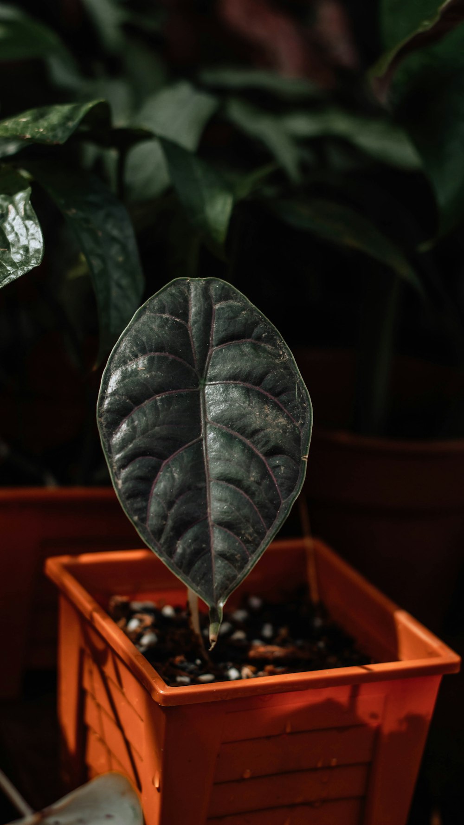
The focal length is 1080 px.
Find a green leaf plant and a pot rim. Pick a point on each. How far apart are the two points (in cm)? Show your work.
Green leaf plant: pixel (204, 434), depth ≈ 35.4 cm
Pot rim: pixel (257, 684), depth ≈ 36.8 cm
Offset in the image plane ≈ 8.7 cm
Depth offset = 36.8 - 35.4 = 1.4 cm
Distance = √(offset in the image plane² + depth offset²) = √(8.7² + 1.4²) = 8.8 cm
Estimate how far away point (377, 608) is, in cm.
45.3
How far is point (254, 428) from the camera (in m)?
0.354
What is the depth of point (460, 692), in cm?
53.8
